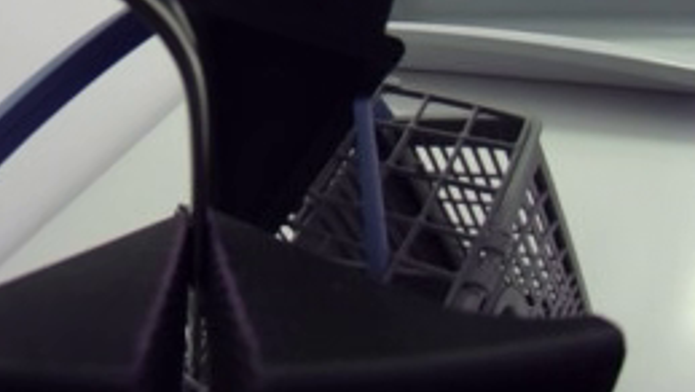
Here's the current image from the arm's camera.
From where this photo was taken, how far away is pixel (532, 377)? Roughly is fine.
About 5 centimeters.
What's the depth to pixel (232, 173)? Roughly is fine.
Approximately 13 centimeters.
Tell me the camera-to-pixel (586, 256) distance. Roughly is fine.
Close to 29 centimeters.
